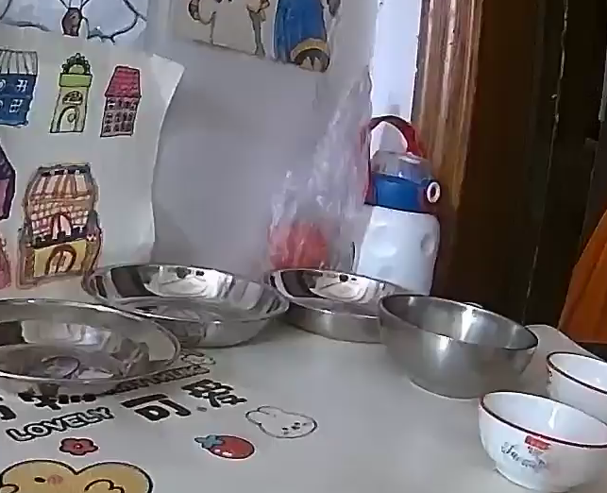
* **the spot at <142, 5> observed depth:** 0.591 meters
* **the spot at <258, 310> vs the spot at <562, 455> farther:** the spot at <258, 310>
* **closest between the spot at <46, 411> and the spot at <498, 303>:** the spot at <46, 411>
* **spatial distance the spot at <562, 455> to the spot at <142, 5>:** 0.485 meters
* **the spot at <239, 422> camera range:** 0.405 meters
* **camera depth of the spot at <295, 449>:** 0.384 meters
